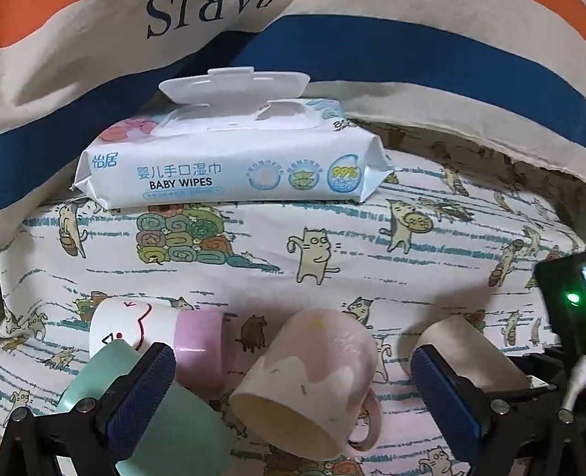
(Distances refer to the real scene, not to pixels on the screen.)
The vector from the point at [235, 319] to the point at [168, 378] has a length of 145mm.
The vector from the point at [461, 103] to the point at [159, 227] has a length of 286mm.
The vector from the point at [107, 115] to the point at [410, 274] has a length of 271mm.
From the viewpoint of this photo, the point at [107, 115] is 160mm away.
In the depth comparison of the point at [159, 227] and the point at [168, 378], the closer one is the point at [168, 378].
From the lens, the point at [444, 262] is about 217mm away.
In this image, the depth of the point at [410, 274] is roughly 219mm.
